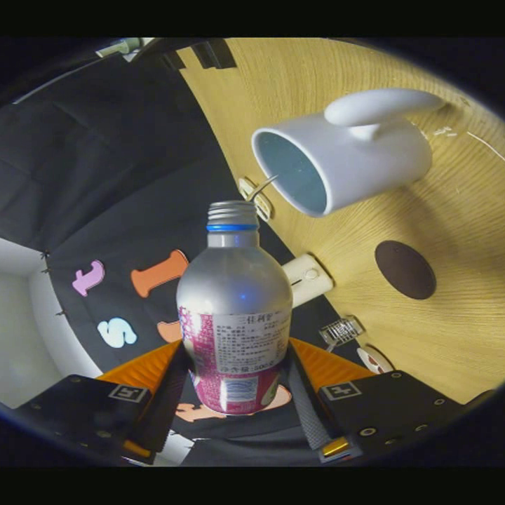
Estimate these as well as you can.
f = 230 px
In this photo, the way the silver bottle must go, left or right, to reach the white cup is right.
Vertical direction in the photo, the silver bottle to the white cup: up.
